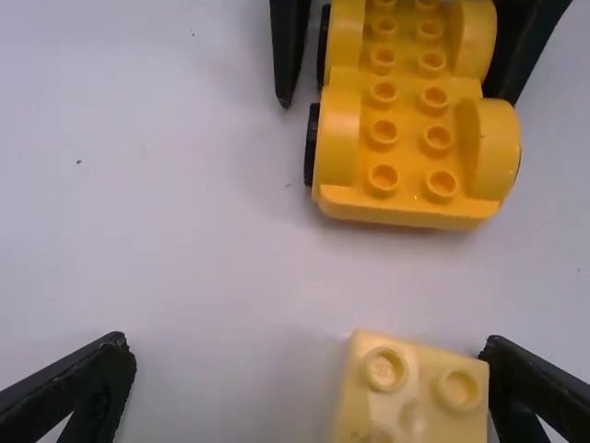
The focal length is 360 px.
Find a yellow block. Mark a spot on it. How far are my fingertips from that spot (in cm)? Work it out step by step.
Where the fingertips would meet: pixel (304, 355), depth ≈ 9.5 cm
Yellow block: pixel (408, 392), depth ≈ 8.1 cm
Forward = object depth − fingertip depth = 8.1 − 9.5 = -1.4 cm
Right of the fingertips ≈ 2.3 cm
Down from the fingertips ≈ 0.3 cm
Total distance = √(forward² + right² + down²) = √((-1.4)² + 2.3² + 0.3²) = 2.7 cm
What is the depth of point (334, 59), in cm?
12.6
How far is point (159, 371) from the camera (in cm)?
10.0
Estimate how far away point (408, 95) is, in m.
0.120
